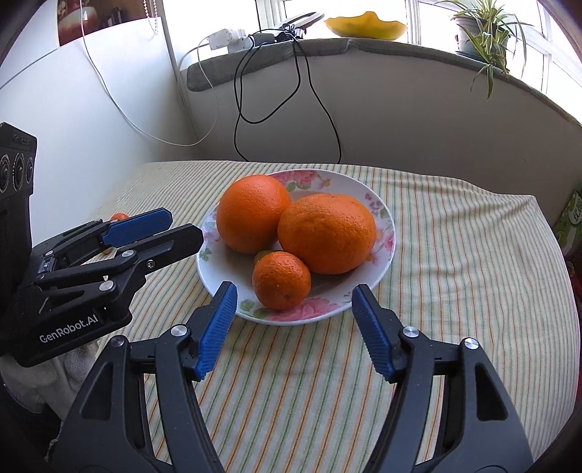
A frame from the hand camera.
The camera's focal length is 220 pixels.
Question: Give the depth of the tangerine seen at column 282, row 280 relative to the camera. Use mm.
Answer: 131 mm

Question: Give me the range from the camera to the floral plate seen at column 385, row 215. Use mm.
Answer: 187 mm

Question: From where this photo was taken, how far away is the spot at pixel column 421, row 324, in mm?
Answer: 142 mm

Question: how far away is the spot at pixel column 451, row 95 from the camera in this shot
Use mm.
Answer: 291 mm

